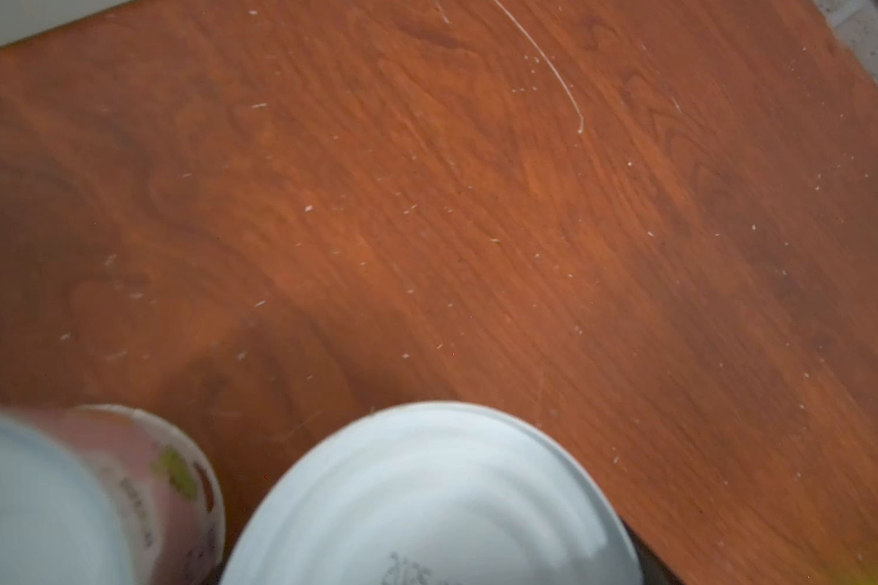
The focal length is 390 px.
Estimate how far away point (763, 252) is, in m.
0.216
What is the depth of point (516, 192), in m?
0.178
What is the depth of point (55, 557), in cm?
6.4
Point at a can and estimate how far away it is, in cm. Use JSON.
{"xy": [438, 528], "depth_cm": 7.1}
